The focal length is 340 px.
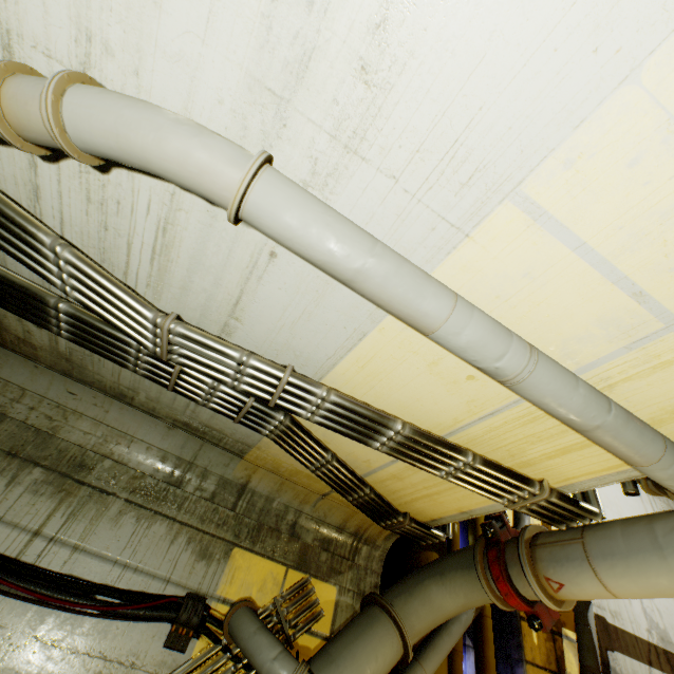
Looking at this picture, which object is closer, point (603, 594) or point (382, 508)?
point (603, 594)

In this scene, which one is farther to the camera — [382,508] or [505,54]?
[382,508]

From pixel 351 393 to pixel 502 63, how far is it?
6.41 ft

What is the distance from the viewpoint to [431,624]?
3410 millimetres

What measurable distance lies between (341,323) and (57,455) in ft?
10.7

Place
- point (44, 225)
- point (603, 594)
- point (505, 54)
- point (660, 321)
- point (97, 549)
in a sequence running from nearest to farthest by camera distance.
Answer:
point (505, 54)
point (660, 321)
point (44, 225)
point (603, 594)
point (97, 549)

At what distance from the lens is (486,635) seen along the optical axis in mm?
4514

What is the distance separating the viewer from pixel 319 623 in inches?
142

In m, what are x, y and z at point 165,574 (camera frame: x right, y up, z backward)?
(-1.62, -2.24, -3.20)

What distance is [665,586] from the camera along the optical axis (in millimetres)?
2267

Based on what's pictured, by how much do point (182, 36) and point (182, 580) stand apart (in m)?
4.07

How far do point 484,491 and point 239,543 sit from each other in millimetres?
2599

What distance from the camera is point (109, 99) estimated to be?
1249 millimetres

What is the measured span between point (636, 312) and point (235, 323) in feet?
7.15

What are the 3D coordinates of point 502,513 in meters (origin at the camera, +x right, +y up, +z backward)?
(1.69, -1.80, -3.45)

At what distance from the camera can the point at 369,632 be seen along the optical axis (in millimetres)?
3170

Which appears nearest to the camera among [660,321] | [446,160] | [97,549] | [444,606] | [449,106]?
[449,106]

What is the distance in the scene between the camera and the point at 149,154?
4.20 ft

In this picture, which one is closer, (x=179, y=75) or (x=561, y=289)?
(x=179, y=75)

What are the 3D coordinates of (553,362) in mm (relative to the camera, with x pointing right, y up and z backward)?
(1076, -128, -1685)

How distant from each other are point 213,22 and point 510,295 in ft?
5.38

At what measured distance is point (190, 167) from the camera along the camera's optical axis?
4.21ft

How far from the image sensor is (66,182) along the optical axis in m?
1.78
